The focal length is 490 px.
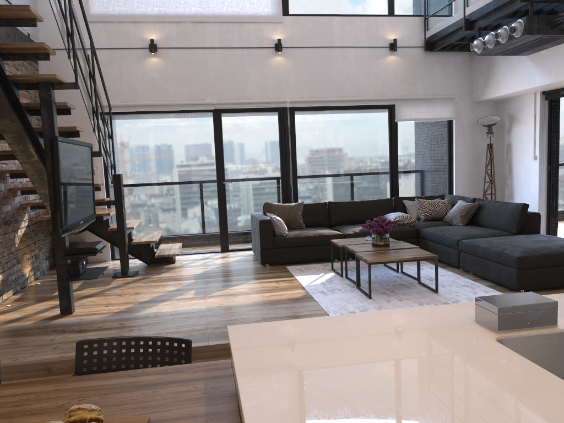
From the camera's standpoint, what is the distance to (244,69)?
6.85m

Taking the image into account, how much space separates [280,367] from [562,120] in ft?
149

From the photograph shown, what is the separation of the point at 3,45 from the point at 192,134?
11.0 feet

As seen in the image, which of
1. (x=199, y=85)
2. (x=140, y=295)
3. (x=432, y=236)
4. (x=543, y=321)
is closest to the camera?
(x=543, y=321)

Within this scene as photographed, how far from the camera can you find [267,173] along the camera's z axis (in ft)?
23.4

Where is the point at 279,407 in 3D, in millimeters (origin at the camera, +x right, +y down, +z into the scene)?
(-5, 411, 1064)

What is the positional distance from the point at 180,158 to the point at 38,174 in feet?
7.92

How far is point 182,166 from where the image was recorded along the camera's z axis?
6.90 meters

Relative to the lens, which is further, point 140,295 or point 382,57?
point 382,57

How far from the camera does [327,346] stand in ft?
4.62

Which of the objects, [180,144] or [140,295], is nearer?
[140,295]

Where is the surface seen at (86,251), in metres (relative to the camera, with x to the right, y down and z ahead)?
(-1.66, 0.28, 4.15)

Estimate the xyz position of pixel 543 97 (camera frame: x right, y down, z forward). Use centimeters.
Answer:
(353, -164, 658)

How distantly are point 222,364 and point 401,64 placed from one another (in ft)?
21.3

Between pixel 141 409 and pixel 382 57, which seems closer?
pixel 141 409

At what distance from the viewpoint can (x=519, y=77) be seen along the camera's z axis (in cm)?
635

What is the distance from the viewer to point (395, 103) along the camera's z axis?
726 centimetres

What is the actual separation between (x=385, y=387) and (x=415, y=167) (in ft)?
22.1

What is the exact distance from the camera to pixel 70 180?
3980 mm

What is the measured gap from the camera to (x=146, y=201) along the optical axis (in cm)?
687

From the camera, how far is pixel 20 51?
3784 mm

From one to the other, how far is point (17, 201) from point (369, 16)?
17.4 ft

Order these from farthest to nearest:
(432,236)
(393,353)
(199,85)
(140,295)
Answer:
(199,85) > (432,236) > (140,295) > (393,353)
